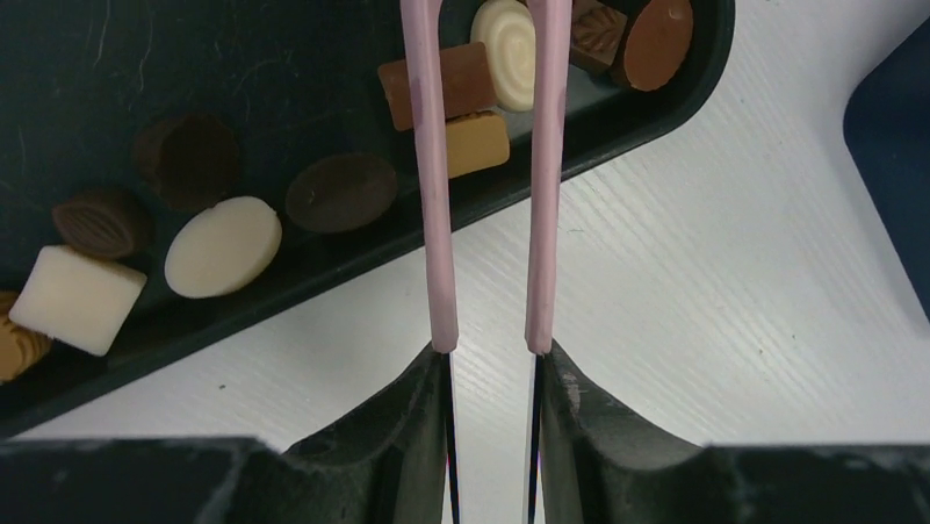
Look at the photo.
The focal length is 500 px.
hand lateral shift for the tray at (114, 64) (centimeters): left: 12
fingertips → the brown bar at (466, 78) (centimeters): 9
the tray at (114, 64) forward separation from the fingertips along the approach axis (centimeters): 7
